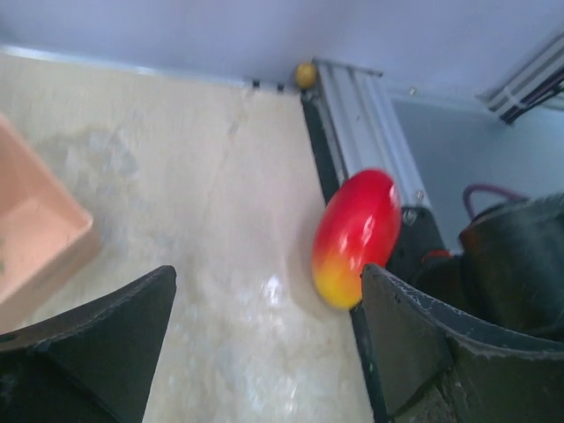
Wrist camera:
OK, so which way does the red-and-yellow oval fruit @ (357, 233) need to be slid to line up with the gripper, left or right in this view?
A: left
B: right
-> A
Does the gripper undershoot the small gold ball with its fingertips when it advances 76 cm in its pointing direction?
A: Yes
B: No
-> B
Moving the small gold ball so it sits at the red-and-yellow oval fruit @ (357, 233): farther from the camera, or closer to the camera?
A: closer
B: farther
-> A
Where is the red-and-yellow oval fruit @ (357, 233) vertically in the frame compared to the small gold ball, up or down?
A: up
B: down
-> B
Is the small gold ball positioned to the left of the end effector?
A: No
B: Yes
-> A
